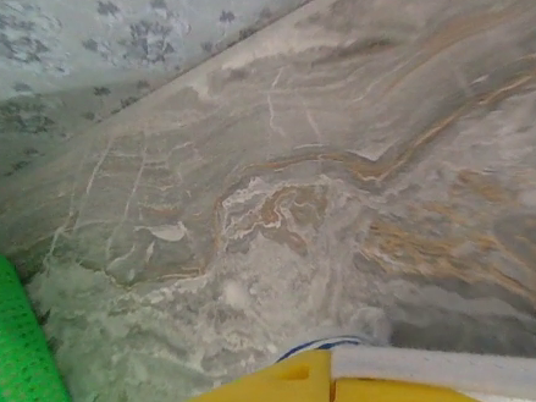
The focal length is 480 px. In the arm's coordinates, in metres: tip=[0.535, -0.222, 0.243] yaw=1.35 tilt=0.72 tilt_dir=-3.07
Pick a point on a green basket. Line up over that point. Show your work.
Green basket: pixel (1, 368)
Where the gripper would land: (417, 332)
Gap right in the image ≈ -0.237 m
Gap up in the image ≈ -0.020 m
Image right, in the arm's axes = (cos(yaw), sin(yaw)) = (cos(1.35), sin(1.35)) = (0.219, 0.976)
Image up, in the arm's axes = (-sin(yaw), cos(yaw)) = (-0.976, 0.219)
Move = gap right * image right + gap up * image up = -0.237 * (0.219, 0.976) + (-0.020) * (-0.976, 0.219) = (-0.032, -0.236) m
Target = tip + move = (0.535, -0.222) + (-0.032, -0.236) = (0.503, -0.458) m
Distance to move = sqrt((-0.032)^2 + (-0.236)^2) = 0.238 m
Lined up to begin with (within 0.02 m)? 0.238 >= 0.02, so no
